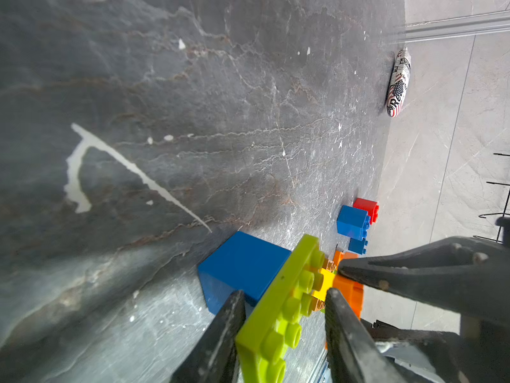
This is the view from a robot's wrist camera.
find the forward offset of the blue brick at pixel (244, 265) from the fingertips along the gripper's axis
0.017 metres
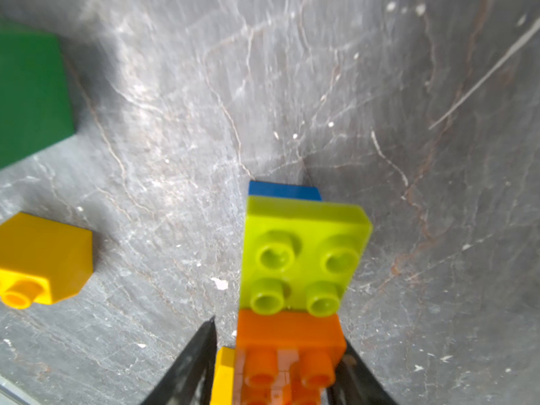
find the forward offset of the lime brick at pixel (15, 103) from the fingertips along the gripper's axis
0.010 metres
